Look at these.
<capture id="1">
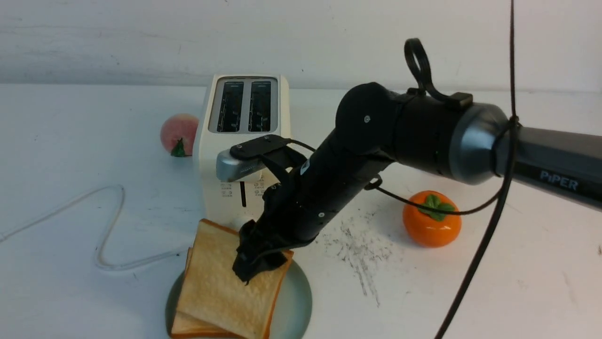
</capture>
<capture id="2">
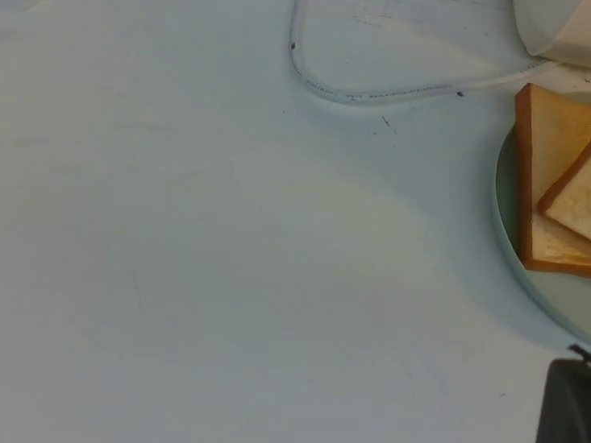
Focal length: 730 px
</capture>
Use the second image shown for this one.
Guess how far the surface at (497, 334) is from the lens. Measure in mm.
402 mm

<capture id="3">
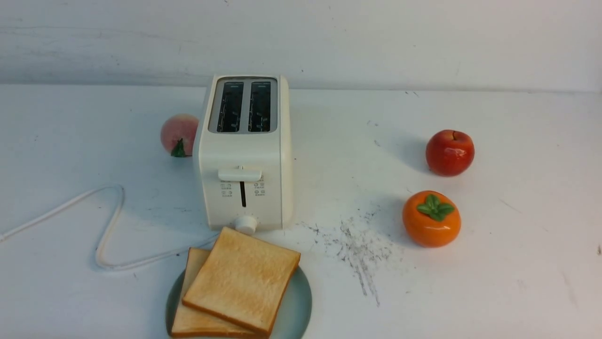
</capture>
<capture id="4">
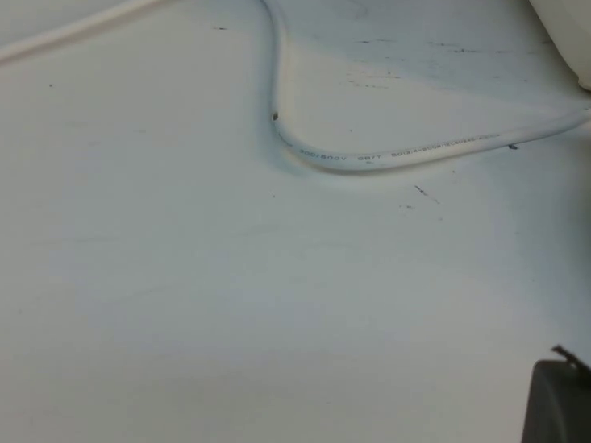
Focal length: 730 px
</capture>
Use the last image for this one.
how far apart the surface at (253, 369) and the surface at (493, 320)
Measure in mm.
92 mm

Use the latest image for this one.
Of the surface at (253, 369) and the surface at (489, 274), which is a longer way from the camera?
the surface at (489, 274)

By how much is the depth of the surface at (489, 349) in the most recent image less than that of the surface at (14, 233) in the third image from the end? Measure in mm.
112 mm

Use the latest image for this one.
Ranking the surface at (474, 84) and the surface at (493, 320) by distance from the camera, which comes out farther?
the surface at (474, 84)

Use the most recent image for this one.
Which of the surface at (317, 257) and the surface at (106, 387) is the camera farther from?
the surface at (317, 257)

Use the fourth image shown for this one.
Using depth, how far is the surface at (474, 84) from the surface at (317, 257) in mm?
161 mm

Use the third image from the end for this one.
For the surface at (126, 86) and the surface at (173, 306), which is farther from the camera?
the surface at (126, 86)

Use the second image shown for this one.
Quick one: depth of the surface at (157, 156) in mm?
410 mm

